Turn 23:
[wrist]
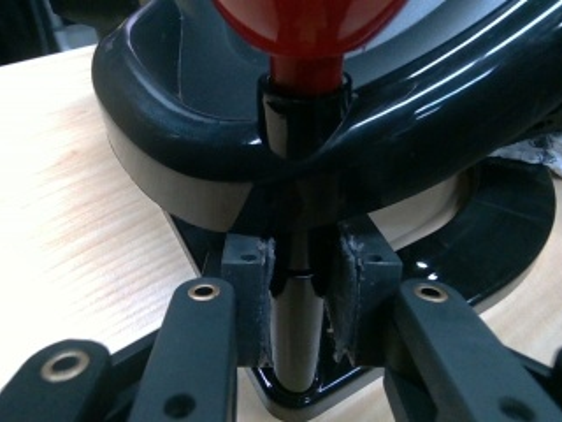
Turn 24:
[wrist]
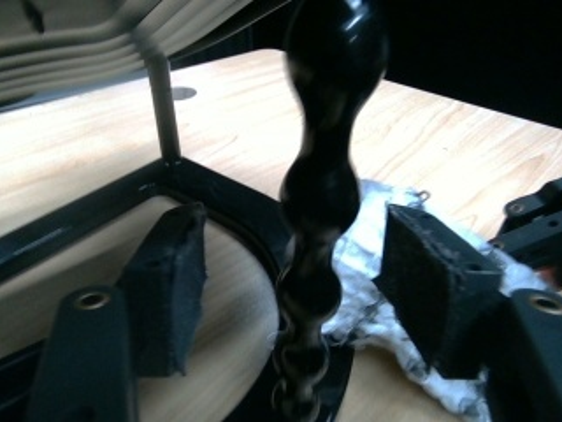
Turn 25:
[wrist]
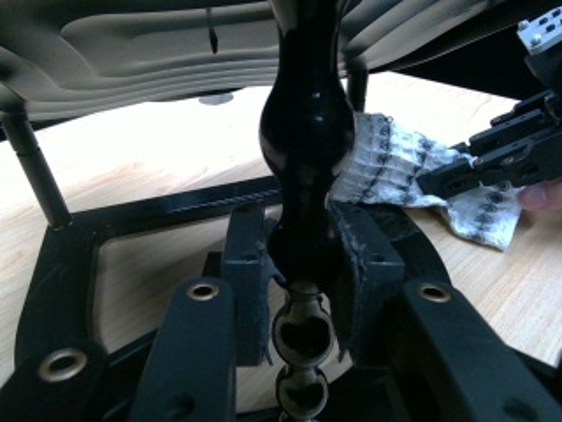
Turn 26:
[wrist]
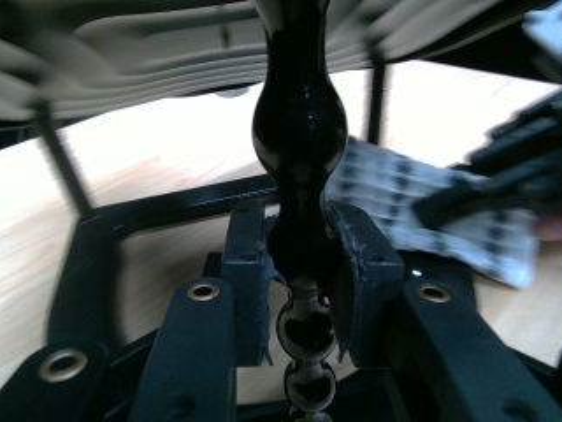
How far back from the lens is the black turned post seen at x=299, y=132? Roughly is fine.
Around 7 cm.
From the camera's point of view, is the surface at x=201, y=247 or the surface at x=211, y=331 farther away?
The surface at x=201, y=247.
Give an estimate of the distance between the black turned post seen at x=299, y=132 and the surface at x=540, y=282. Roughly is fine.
Around 24 cm.
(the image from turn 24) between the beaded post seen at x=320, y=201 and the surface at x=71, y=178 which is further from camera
The surface at x=71, y=178.
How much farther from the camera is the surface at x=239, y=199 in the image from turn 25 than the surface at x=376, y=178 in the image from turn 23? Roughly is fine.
24 cm.
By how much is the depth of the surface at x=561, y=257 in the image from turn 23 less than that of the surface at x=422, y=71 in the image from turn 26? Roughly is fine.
36 cm.
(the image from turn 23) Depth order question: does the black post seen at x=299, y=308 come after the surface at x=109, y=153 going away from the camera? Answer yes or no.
No.
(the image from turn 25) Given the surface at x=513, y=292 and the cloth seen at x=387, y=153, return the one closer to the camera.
The surface at x=513, y=292.
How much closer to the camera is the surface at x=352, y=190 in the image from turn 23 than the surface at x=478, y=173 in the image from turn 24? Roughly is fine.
28 cm.
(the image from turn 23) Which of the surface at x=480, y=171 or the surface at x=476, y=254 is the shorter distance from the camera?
The surface at x=476, y=254.
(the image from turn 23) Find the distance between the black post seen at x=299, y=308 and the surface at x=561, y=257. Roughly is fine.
Around 16 cm.
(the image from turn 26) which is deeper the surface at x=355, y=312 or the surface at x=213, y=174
The surface at x=213, y=174.
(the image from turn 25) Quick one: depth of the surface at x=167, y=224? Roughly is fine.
Around 30 cm.
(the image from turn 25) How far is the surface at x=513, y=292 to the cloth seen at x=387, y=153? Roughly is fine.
Around 13 cm.
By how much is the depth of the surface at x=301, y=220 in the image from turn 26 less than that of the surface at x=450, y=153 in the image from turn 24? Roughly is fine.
30 cm.
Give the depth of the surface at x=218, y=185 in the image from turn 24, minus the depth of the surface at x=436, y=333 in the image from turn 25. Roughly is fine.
24 cm.
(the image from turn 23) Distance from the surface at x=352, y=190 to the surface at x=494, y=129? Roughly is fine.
Around 3 cm.
